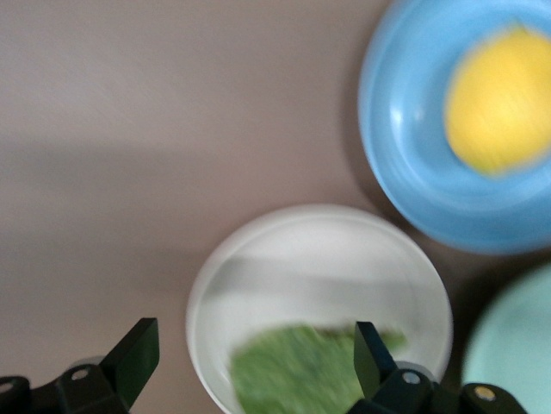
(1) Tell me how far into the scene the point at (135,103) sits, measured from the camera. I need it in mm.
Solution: Its depth is about 241 mm.
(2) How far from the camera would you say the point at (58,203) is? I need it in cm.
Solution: Around 25.6 cm.
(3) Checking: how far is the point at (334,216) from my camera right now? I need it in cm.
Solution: Approximately 24.0 cm.
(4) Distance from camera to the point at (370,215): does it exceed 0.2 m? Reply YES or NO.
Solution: YES.
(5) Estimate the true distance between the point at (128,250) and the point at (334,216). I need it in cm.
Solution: 16.3 cm or so.
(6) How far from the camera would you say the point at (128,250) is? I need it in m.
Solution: Its depth is about 0.264 m.
